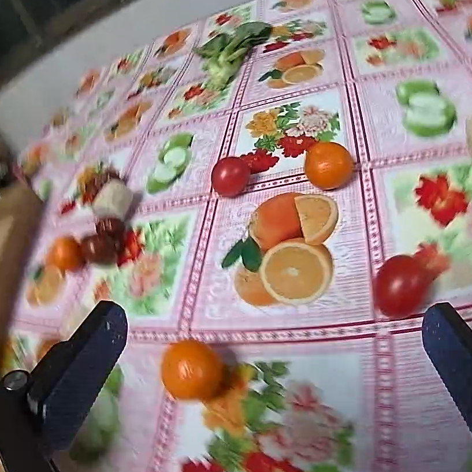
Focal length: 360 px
(1) Imagine walking toward the camera from a point far beyond both objects along its line of sight. Which would you reach second, the tomato at (229, 173) or the small orange fruit at (191, 365)?
Solution: the small orange fruit
(2) Of the statements the small orange fruit at (191, 365) is nearer or the tomato at (229, 173) is nearer, regarding closeness to the lens, which one is an error?
Solution: the tomato is nearer
